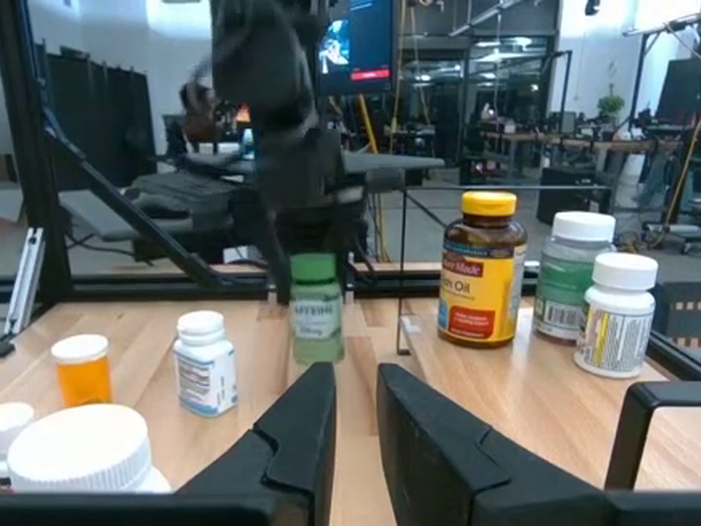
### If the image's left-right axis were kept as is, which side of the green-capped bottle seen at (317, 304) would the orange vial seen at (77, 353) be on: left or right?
Left

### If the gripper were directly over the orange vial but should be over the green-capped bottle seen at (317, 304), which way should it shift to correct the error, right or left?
Right

